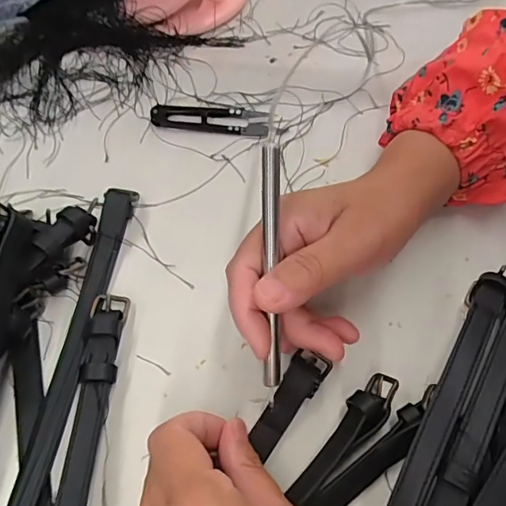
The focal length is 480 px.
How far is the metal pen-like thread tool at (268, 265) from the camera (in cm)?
23.9
